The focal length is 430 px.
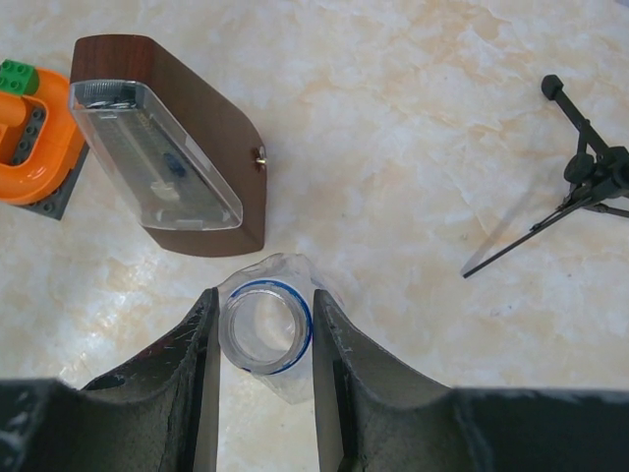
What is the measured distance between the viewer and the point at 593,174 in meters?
0.310

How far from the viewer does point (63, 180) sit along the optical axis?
0.363 m

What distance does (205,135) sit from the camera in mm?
238

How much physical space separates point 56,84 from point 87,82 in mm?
249

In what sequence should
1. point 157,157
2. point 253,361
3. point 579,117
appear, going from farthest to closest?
point 579,117 > point 157,157 > point 253,361

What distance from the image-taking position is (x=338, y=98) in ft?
1.284

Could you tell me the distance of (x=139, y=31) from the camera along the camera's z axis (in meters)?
0.408

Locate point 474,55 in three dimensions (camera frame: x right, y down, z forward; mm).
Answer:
(144, -164, 398)

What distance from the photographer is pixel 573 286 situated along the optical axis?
35.7cm

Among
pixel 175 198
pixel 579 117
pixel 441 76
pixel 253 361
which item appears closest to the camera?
pixel 253 361

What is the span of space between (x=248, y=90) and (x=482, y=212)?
23.5 cm

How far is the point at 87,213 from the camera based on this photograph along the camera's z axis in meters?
0.373

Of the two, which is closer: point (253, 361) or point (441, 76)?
point (253, 361)

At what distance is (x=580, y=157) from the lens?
309 millimetres

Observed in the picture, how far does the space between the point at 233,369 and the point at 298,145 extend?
20.2 cm

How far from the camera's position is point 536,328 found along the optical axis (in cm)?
35.1

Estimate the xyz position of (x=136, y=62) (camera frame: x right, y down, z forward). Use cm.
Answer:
(-7.9, -7.6, 18.1)

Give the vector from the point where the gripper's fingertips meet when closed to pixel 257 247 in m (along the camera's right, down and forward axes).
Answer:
(-0.033, -0.012, 0.207)

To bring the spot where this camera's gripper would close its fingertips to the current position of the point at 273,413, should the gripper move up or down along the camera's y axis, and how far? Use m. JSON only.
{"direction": "down", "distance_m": 0.121}

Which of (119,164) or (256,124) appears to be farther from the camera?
(256,124)

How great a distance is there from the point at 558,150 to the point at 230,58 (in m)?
0.306

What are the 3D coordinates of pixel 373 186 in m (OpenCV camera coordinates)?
(0.051, -0.043, 0.375)

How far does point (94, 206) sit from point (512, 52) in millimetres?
405

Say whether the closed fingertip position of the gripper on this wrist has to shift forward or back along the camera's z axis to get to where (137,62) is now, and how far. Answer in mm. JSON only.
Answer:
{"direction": "forward", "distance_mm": 33}

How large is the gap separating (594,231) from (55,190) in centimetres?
46.5

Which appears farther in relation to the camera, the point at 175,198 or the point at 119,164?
the point at 175,198

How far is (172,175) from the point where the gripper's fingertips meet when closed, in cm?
12.6
